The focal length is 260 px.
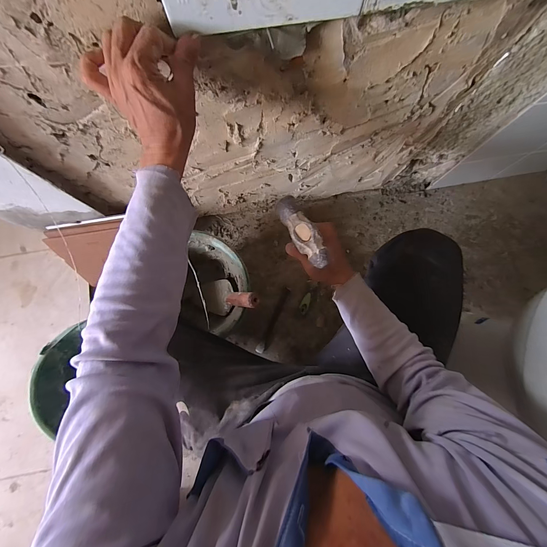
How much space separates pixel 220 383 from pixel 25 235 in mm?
775

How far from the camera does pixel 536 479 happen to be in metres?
0.181

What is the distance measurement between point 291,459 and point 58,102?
1.683 ft

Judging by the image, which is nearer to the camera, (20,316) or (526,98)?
(526,98)

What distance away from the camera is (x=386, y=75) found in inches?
15.04

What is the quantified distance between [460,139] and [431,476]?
26.87 inches

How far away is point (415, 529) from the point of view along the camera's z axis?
0.159m

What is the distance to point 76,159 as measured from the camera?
1.481ft

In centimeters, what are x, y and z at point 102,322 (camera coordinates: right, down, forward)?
(-17.0, 4.9, 25.9)

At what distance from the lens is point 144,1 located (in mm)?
255

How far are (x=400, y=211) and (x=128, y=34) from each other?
78.0 cm

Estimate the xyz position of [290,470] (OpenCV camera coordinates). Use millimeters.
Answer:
(16, 183, 242)

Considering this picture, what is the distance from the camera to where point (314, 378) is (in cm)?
43.7

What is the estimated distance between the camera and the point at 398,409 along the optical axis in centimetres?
39.4

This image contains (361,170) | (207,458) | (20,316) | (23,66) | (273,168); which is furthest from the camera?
(20,316)

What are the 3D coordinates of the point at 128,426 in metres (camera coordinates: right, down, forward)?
(-0.118, 0.124, 0.212)

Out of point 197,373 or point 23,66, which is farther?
point 197,373

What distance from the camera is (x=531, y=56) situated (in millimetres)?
395

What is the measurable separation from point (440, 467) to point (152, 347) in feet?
0.929

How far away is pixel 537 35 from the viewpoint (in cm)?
36.4

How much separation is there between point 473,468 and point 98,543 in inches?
10.47

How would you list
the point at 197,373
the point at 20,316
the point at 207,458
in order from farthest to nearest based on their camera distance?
the point at 20,316
the point at 197,373
the point at 207,458
